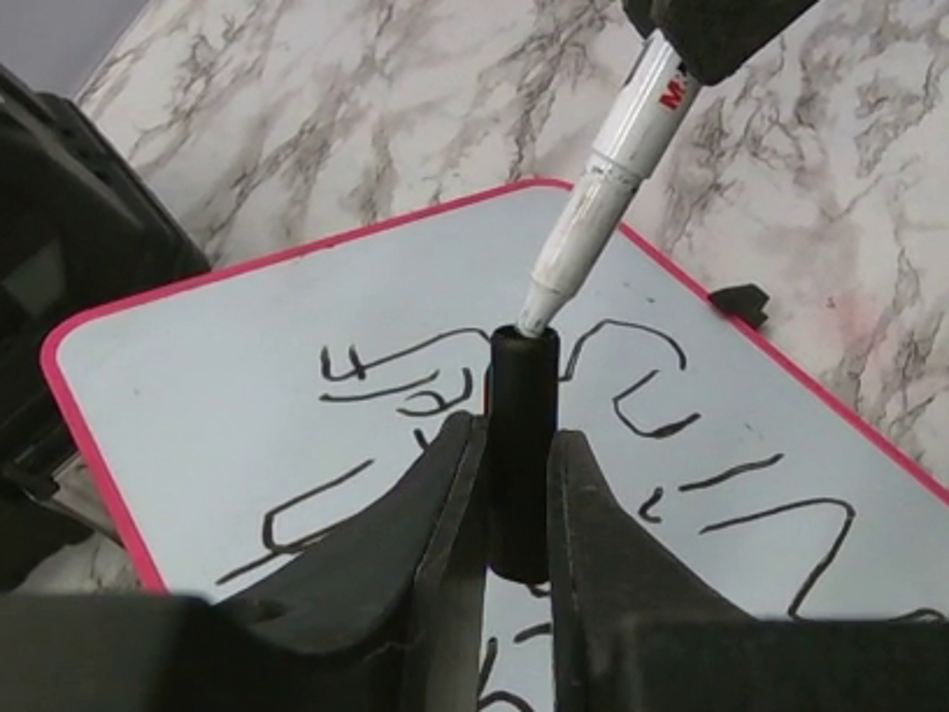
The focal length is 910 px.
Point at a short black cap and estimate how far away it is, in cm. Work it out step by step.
Pixel: (517, 387)
Edge pixels: (513, 579), (525, 335)
Apparent span = √((525 - 513)² + (579 - 335)²) = 244 px
True span ≈ 4.1 cm
Depth = focal length · true span / apparent span = 910 · 4.1 / 244 = 15.3 cm
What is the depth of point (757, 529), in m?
0.345
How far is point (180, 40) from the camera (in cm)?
71.2
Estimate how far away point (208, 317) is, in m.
0.393
